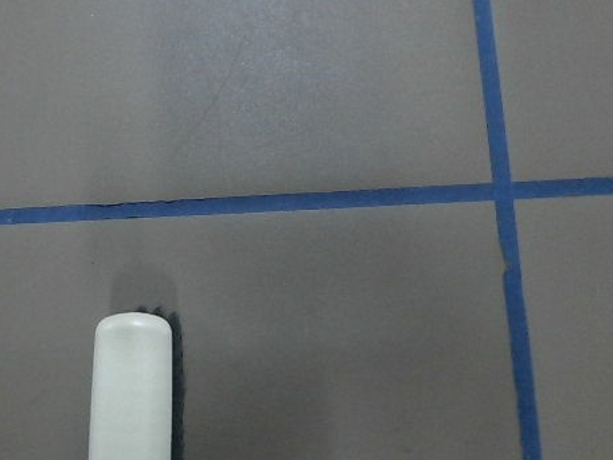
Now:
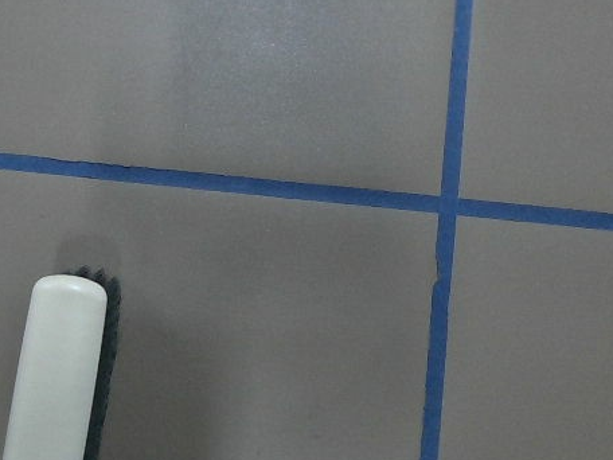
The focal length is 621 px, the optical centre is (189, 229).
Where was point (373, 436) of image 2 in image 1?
[468, 442]
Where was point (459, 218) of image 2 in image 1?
[517, 202]
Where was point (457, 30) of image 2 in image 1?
[478, 18]
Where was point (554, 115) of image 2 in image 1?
[594, 84]
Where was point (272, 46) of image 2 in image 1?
[295, 63]
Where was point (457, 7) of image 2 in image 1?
out of view
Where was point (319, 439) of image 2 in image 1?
[411, 453]
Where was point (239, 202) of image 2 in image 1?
[287, 219]
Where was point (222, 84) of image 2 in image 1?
[251, 106]
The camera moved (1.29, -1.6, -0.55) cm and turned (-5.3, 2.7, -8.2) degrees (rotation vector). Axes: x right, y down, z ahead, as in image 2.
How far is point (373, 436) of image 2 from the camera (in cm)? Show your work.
Same point in image 1: (468, 442)
Lens distortion: small
With the camera's turn undone = (468, 442) rotated by (5.3, -2.7, 8.2) degrees = (399, 410)
Shift in x = 399 - 373 = 26 px
Pixels from centre = 399 - 189 = 210 px
Depth = (focal length × move right - pixels from centre × move ahead) / shift = (621 × 1.29 - 210 × (-0.55)) / 26 = (801.09 - (-115.5)) / 26 = 916.59 / 26 = 35.3 cm
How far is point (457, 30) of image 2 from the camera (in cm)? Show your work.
Same point in image 1: (478, 18)
Lens distortion: small
With the camera's turn undone = (478, 18) rotated by (5.3, -2.7, 8.2) degrees = (483, 0)
Shift in y = 0 - 30 = -30 px
Pixels from centre = 0 - 229 = -229 px
Depth = (focal length × move down - pixels from centre × move ahead) / shift = (621 × (-1.6) - (-229) × (-0.55)) / (-30) = (-993.6 - 125.95) / (-30) = -1119.55 / (-30) = 37.3 cm
